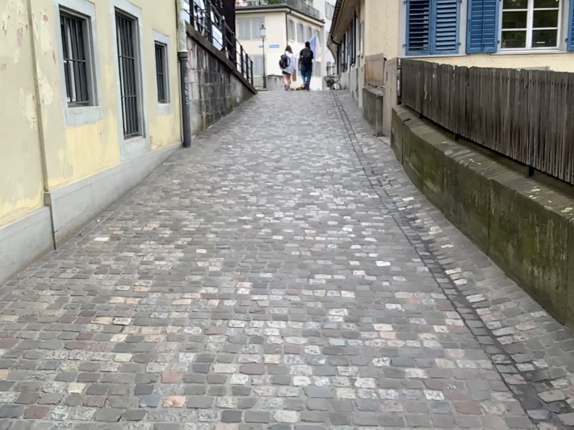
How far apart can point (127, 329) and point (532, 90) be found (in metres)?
2.69

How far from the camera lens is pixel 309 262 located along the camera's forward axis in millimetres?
4667

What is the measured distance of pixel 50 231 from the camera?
192 inches

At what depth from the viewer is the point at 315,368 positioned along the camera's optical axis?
10.4ft

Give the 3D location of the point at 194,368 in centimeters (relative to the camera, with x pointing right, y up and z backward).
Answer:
(-42, -70, -314)

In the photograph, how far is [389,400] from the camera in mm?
2885

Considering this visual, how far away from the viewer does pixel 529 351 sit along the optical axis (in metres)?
3.27

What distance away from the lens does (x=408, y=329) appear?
11.8ft

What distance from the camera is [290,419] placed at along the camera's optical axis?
272 cm

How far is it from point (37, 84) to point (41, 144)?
438 millimetres

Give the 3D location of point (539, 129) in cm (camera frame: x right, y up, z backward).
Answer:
(147, 50, -399)

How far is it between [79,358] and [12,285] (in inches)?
47.1

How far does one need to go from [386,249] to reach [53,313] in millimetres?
2352

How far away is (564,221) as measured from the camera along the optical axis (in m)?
3.45

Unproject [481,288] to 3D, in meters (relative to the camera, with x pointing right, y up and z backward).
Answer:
(1.18, -0.44, -4.15)

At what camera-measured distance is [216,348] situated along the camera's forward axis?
11.0 ft
